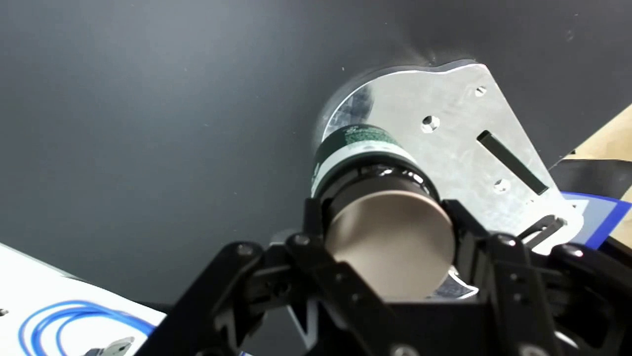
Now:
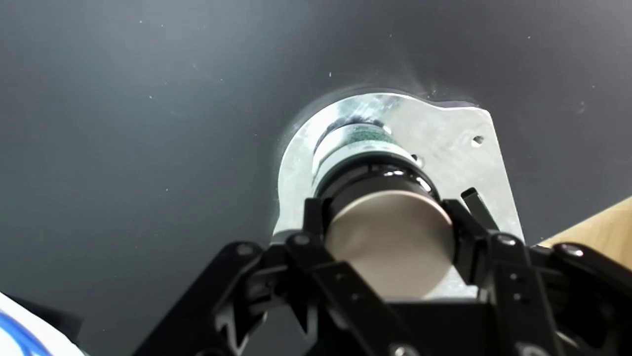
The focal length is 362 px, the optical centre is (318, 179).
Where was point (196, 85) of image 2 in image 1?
[238, 106]
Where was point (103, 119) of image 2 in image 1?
[174, 151]
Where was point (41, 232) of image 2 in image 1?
[149, 248]
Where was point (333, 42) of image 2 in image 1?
[338, 41]
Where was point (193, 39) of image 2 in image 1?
[227, 70]
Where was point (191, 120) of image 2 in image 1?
[241, 134]
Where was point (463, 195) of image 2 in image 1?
[479, 138]
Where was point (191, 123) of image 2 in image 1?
[241, 136]
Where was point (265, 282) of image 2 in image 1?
on the gripper
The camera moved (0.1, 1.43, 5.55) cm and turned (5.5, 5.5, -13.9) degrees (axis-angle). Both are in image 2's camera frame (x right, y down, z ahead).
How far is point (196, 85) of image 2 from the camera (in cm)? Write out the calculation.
Match in image 1: (238, 106)
Lens distortion: small
With the camera's turn undone = (238, 106) rotated by (-5.5, -5.5, 13.9) degrees = (219, 119)
Shift in y = 119 − 85 = 34 px
Pixels from centre = 119 − 179 = -60 px
Depth = (focal length × move down − pixels from centre × move ahead) ÷ shift = (362 × 1.43 − (-60) × 5.55) ÷ 34 = (517.66 − (-333)) ÷ 34 = 850.66 ÷ 34 = 25.0 cm
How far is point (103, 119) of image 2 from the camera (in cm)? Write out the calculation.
Match in image 1: (174, 151)
Lens distortion: small
With the camera's turn undone = (174, 151) rotated by (-5.5, -5.5, 13.9) degrees = (141, 146)
Shift in x = 141 − 103 = 38 px
Pixels from centre = 141 − 318 = -177 px
Depth = (focal length × move right − pixels from centre × move ahead) ÷ shift = (362 × 0.1 − (-177) × 5.55) ÷ 38 = (36.2 − (-982.35)) ÷ 38 = 1018.55 ÷ 38 = 26.8 cm
